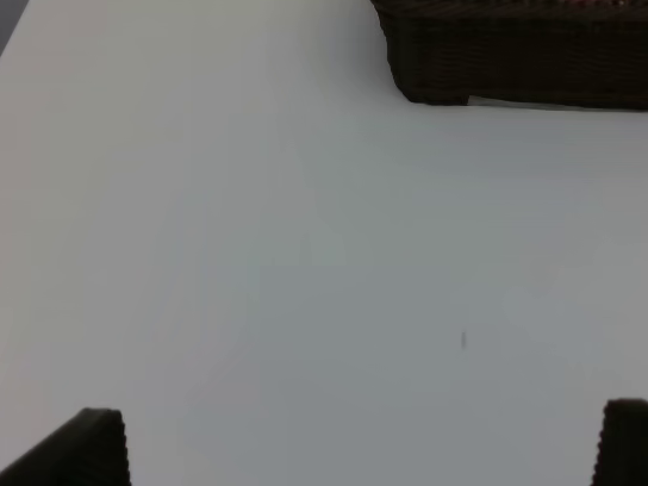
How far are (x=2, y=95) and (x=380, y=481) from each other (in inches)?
15.36

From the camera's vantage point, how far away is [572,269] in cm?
45.0

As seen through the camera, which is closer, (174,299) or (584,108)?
(174,299)

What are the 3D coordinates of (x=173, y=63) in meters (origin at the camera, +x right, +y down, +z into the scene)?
(-0.116, -0.138, 0.563)

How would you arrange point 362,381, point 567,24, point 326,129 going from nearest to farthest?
point 362,381
point 567,24
point 326,129

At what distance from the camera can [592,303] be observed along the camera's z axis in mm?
435

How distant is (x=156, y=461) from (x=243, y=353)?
0.07 meters

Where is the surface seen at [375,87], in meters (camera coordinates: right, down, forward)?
(0.039, -0.118, 0.548)

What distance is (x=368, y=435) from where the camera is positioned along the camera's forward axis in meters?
0.39

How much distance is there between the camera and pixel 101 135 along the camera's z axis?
51.9 centimetres

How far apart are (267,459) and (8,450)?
0.443ft

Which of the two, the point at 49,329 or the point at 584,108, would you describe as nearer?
the point at 49,329

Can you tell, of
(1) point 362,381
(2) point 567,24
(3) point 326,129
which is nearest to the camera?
(1) point 362,381

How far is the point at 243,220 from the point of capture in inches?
18.63

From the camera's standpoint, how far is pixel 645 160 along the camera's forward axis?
1.655 feet

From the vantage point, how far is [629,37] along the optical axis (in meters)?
0.46

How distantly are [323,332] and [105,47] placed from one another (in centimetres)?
30.6

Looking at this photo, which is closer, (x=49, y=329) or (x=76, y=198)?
(x=49, y=329)

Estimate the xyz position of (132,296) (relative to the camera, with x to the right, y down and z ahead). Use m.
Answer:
(-0.115, 0.032, 0.440)

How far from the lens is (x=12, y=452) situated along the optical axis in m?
0.38

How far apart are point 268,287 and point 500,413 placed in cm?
15.4

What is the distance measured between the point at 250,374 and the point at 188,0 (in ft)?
1.14

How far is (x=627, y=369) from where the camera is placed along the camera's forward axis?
0.41 meters
